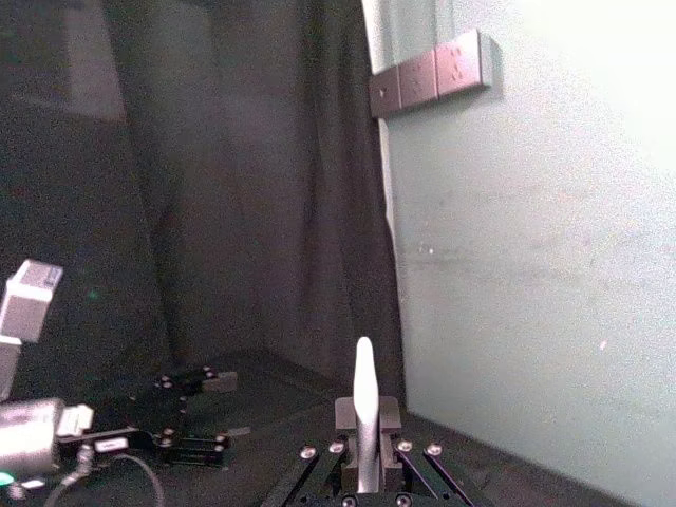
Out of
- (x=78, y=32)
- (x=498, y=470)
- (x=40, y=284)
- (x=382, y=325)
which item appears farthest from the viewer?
(x=382, y=325)

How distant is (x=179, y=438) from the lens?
0.348m

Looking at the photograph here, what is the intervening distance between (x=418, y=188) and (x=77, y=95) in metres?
0.637

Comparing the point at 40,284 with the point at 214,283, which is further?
the point at 214,283

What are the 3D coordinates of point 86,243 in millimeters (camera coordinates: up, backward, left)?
(19, -708, 431)

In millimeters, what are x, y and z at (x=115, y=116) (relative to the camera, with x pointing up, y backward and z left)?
(237, -710, 381)

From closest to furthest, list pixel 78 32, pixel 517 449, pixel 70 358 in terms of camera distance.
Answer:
1. pixel 78 32
2. pixel 70 358
3. pixel 517 449

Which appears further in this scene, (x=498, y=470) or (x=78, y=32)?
(x=78, y=32)

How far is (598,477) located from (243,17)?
3.365ft

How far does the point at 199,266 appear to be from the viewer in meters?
0.815

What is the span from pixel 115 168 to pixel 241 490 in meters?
0.567

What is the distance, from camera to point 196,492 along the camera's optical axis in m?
0.435

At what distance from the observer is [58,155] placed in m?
0.673

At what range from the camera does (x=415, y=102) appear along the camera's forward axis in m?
0.795

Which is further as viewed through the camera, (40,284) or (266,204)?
(266,204)

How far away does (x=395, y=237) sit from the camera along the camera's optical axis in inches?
36.56

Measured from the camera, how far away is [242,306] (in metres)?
0.865

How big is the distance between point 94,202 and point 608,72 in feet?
2.716

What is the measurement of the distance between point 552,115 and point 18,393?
3.195 feet

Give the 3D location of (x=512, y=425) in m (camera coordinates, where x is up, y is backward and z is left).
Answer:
(-0.320, -0.774, -0.328)

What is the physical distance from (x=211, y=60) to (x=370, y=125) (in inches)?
13.30

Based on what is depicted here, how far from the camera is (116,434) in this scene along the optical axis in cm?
34.1

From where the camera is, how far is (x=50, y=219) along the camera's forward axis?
676 millimetres
